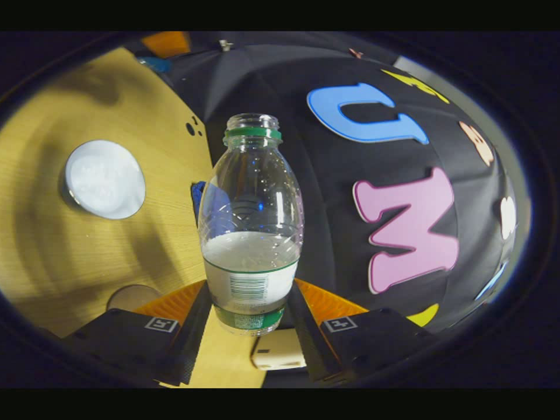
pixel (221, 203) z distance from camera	3.8 inches.
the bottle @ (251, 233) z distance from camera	3.7 inches.
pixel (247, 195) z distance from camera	3.7 inches.
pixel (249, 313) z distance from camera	4.2 inches.
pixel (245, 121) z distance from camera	3.9 inches.
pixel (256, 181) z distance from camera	3.8 inches.
